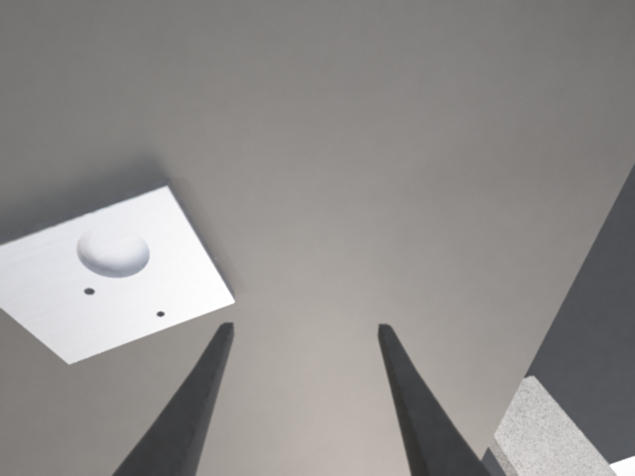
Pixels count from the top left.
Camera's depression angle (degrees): 53
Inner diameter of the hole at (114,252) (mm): 28
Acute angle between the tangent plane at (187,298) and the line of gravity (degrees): 90
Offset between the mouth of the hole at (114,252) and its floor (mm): 5
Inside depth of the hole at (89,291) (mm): 4
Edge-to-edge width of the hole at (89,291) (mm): 4
